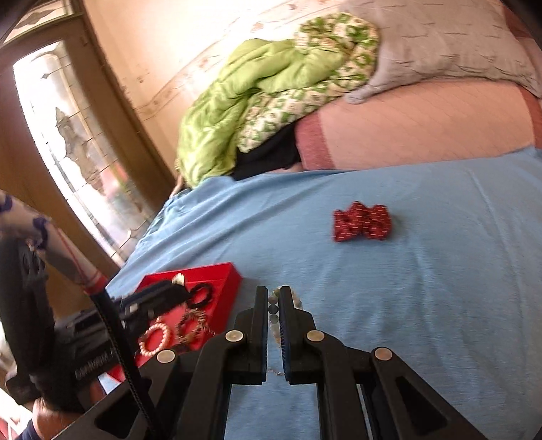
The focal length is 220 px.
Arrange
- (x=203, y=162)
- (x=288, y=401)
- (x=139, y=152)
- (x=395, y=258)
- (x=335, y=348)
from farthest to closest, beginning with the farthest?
(x=139, y=152) → (x=203, y=162) → (x=395, y=258) → (x=288, y=401) → (x=335, y=348)

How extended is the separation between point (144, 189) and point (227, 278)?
1.016 metres

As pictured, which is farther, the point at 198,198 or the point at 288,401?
the point at 198,198

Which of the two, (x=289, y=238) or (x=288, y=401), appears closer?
(x=288, y=401)

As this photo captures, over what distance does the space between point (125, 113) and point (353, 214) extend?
1283 millimetres

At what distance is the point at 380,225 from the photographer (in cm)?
28.3

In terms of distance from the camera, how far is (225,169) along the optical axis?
71.9 centimetres

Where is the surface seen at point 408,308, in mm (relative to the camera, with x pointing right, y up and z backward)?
(151, -94, -191)

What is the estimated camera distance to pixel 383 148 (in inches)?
18.30

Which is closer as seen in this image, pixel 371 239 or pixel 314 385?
pixel 314 385

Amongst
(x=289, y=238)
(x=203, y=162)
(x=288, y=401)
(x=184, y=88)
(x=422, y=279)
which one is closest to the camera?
(x=288, y=401)

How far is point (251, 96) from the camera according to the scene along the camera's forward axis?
25.49 inches

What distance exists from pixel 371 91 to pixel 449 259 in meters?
0.421

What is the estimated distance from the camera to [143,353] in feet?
0.857

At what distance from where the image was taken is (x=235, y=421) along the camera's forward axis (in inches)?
6.06

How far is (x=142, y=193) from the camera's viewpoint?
3.453ft

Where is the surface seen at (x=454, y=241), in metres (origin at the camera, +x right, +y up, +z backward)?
(0.251, -0.024, -0.220)

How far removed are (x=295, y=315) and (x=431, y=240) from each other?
262 mm

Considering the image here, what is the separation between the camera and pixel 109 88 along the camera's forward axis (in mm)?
831

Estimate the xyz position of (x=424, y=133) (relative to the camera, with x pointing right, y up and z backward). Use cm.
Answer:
(35.7, 21.0, -39.3)

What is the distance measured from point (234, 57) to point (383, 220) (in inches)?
28.75

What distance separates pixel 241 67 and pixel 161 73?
0.652 m

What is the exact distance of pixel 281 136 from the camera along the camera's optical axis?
61.9 centimetres
